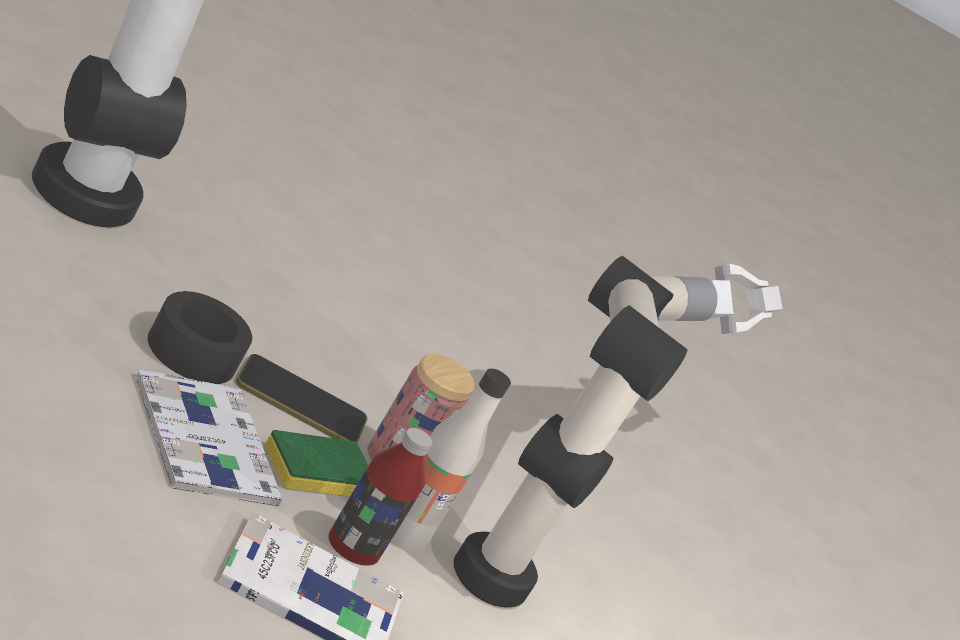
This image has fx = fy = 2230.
the jar at (424, 400) ↔ the bottle at (451, 461) distance: 0.13 m.
est. distance pixel (703, 287) to the phone at (301, 399): 0.52 m.
camera-nearest of pixel (204, 106) and the bottle at (451, 461): The bottle at (451, 461).
